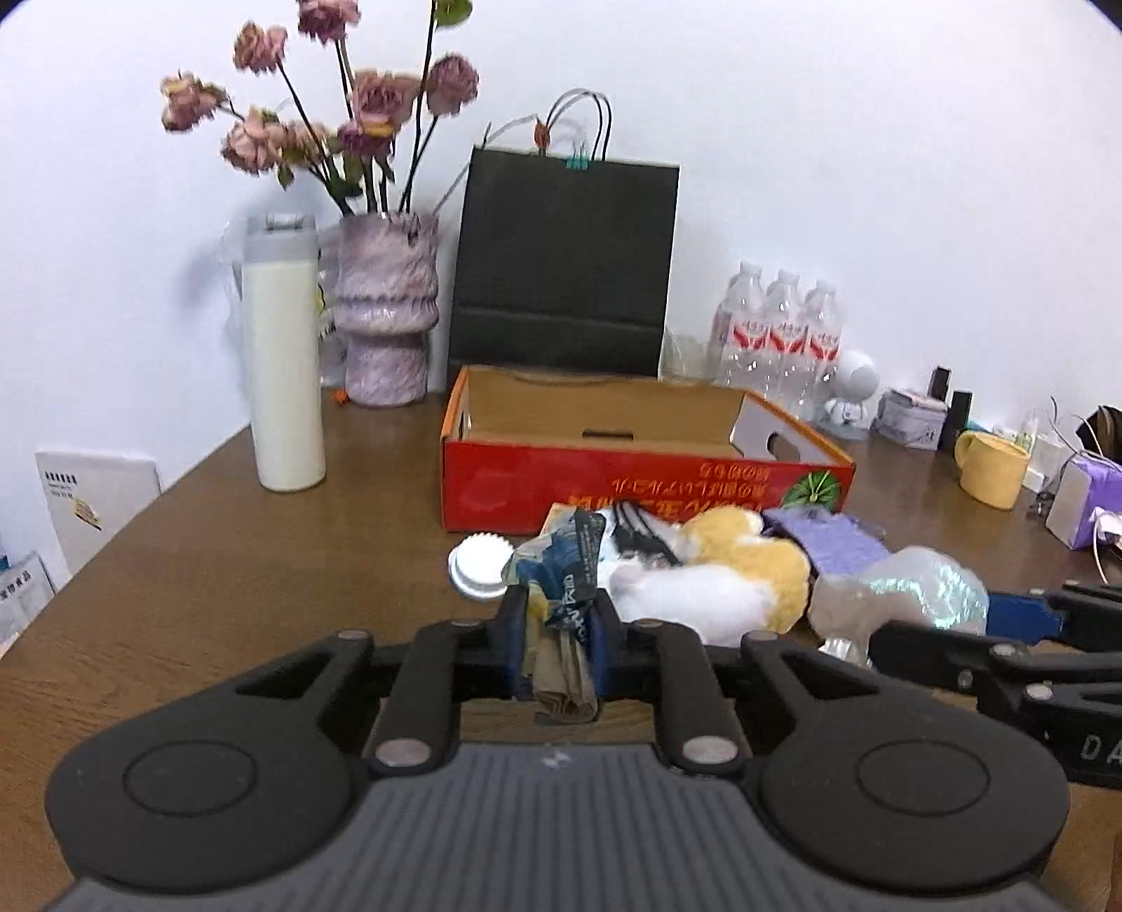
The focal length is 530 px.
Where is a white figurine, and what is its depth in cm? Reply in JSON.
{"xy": [851, 393], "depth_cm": 69.8}
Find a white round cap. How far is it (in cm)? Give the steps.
Location: (481, 565)
Edges: (471, 598), (485, 533)
Apparent span = sqrt((485 - 471)^2 + (598 - 533)^2) = 66 px
True span: about 4.1 cm
Depth = focal length * true span / apparent span = 530 * 4.1 / 66 = 32.9 cm
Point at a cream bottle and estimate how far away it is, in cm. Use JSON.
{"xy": [285, 365], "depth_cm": 36.2}
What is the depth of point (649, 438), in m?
0.59
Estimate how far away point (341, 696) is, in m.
0.07
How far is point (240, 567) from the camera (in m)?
0.30
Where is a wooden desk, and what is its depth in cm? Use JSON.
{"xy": [246, 562], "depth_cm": 30.5}
